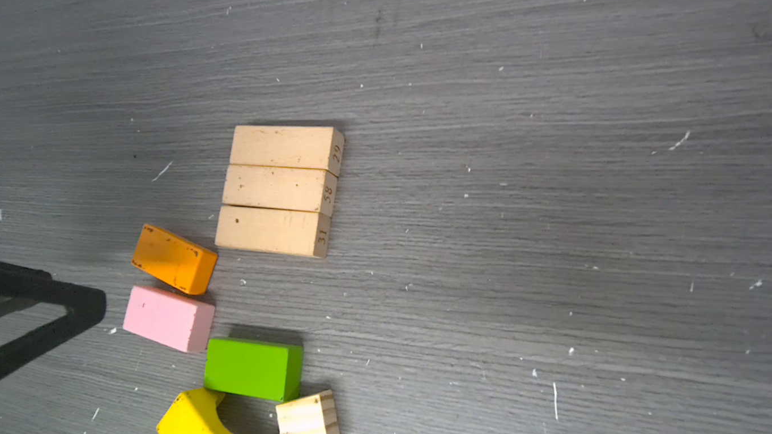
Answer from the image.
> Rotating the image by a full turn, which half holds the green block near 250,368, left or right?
Left.
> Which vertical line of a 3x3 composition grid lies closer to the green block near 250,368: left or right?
Left.
